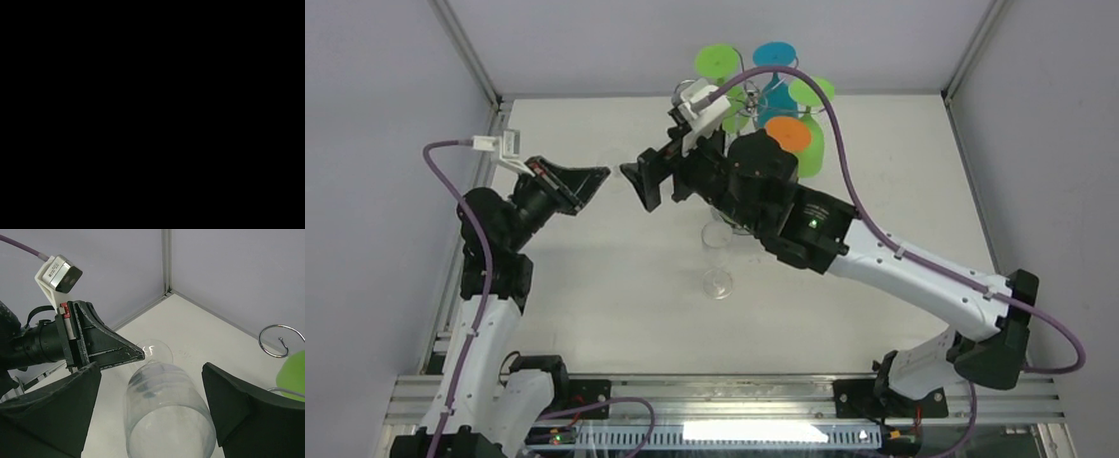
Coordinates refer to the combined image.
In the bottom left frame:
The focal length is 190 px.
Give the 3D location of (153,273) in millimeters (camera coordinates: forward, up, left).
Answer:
(812, 314, -2)

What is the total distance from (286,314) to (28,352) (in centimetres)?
66.6

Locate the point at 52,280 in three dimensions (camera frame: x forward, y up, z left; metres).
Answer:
(0.233, 0.082, 0.127)

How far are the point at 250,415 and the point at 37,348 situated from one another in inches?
10.49

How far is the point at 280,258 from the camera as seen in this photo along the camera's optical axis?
494 millimetres

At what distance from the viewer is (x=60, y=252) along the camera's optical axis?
518 millimetres

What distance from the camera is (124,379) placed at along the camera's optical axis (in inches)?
23.37

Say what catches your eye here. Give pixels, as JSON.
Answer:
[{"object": "bowl", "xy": [166, 415]}]

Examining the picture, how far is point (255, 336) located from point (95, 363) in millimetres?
683

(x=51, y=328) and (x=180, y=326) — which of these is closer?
(x=51, y=328)

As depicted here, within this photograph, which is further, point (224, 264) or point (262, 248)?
point (224, 264)

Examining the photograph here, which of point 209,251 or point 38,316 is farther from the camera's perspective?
point 209,251

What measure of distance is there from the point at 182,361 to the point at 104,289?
1.273ft

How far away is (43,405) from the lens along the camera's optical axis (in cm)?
7.2

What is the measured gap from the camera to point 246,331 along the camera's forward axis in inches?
27.29

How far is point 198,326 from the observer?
718mm

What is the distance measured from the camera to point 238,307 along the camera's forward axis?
2.233ft

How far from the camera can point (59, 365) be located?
2.187 feet
